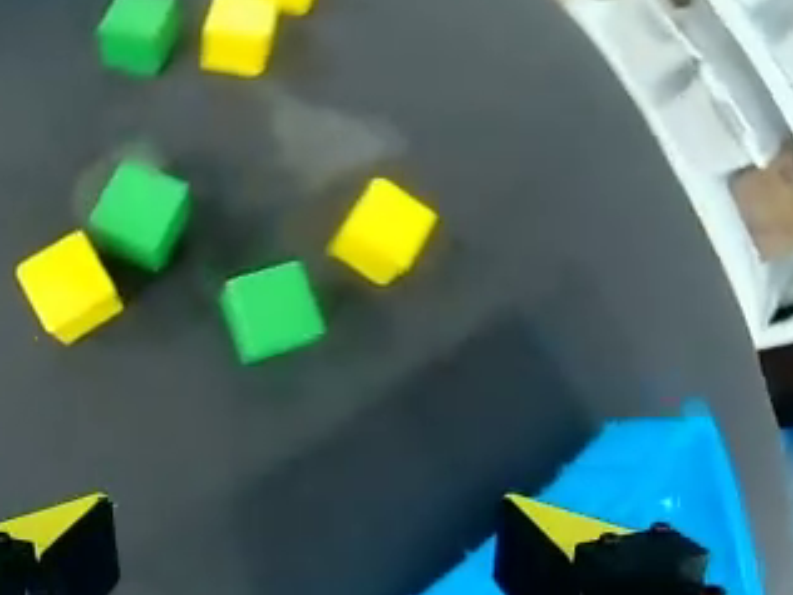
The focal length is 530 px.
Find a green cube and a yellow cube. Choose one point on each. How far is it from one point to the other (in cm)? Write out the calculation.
Green cube: at (272, 310), depth: about 19.3 cm
Yellow cube: at (66, 284), depth: about 17.9 cm
Offset across the image: about 7.7 cm
Depth offset = 19.3 - 17.9 = 1.4 cm
Straight-line distance = sqrt(offset across the image^2 + depth offset^2) = sqrt(7.7^2 + 1.4^2) = 7.8 cm
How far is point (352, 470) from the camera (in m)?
0.218
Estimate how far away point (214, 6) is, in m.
0.218
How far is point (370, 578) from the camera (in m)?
0.210
